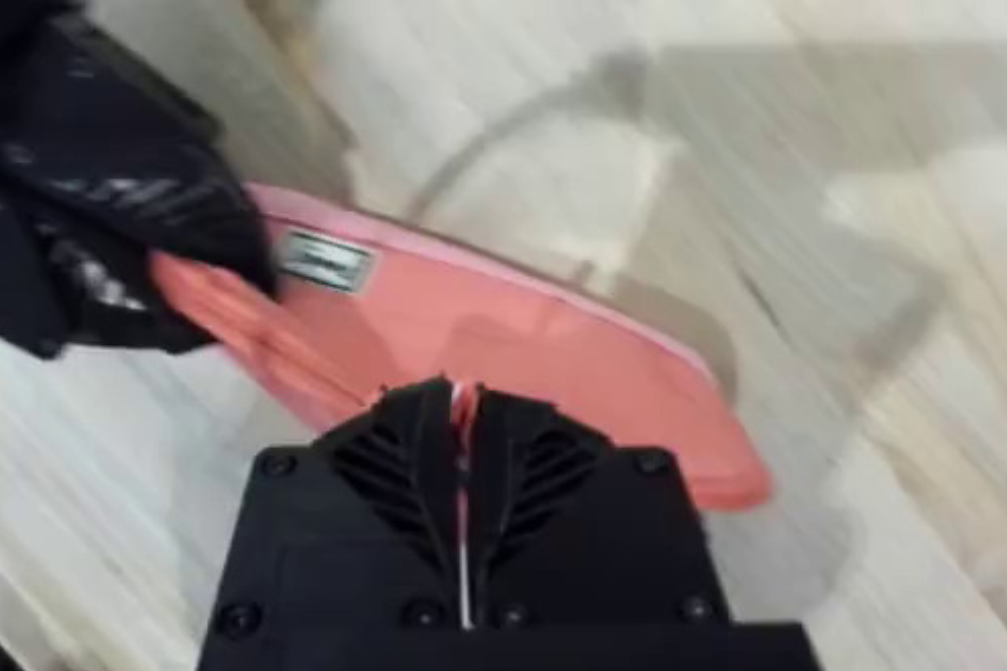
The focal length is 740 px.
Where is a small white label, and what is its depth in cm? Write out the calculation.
Position in the image: (326, 261)
Opposite edges: (282, 247), (369, 274)
Size in the image = sqrt((369 - 282)^2 + (274 - 247)^2) = 91 px
True size: about 3.5 cm
Distance from the camera = focal length * true size / size in the image = 740 * 3.5 / 91 = 28.5 cm
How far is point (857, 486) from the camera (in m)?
0.296
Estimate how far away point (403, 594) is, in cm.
11.6
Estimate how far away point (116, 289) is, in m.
0.229
